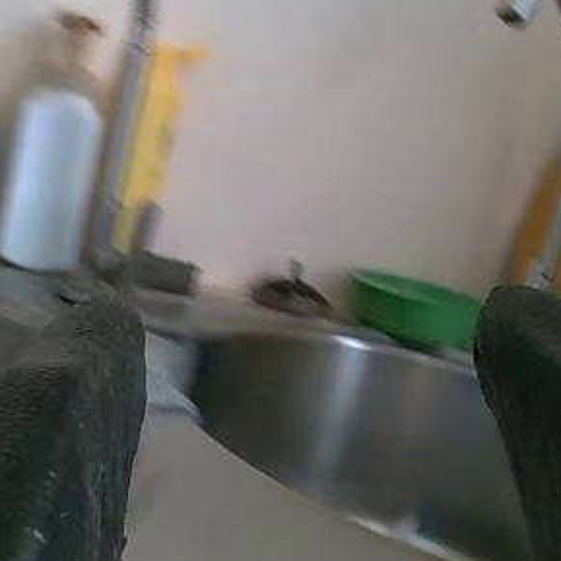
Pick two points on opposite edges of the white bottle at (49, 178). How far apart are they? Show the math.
Real span ≈ 19.0 cm
Edge pixels: (32, 269), (80, 15)
Span in the image = √((80 - 32)² + (269 - 15)²) = 258 px
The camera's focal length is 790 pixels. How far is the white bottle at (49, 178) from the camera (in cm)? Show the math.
Depth = focal length · real span / span in the image = 790 · 19.0 / 258 = 58.2 cm
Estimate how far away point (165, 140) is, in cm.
63.3
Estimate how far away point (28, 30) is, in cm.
60.9
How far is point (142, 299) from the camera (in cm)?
59.6
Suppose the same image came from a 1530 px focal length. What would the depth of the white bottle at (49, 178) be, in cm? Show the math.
Depth = focal length · real span / span in the image = 1530 · 19.0 / 258 = 112.7 cm
